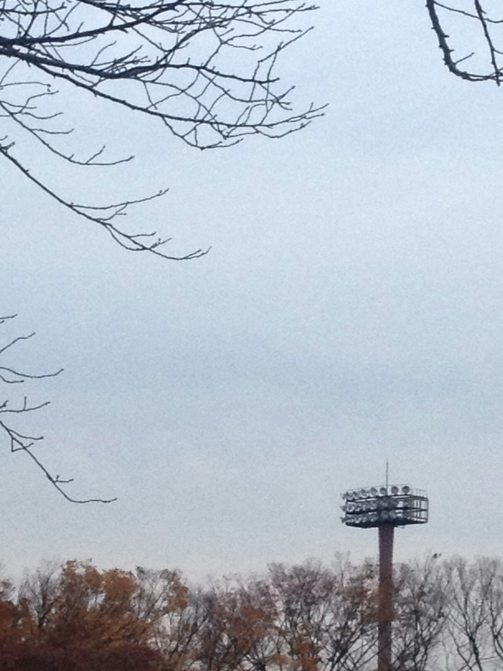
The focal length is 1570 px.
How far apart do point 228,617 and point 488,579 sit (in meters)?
9.28

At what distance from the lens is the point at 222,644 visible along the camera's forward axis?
4406 cm

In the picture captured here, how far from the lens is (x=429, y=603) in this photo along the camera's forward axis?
152 feet

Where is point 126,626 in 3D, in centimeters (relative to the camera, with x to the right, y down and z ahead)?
(-336, 782, 4187)

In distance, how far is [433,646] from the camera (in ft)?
151

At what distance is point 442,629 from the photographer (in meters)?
46.6

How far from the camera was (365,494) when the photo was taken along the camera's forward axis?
7689 centimetres

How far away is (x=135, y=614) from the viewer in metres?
44.2

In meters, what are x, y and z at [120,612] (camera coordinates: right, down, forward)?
(-3.56, 7.48, 42.15)

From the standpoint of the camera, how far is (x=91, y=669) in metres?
35.2

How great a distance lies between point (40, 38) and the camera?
4.32 metres

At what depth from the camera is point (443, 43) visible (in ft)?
13.2

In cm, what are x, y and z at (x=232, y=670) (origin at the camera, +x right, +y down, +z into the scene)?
(-53, 939, 4351)
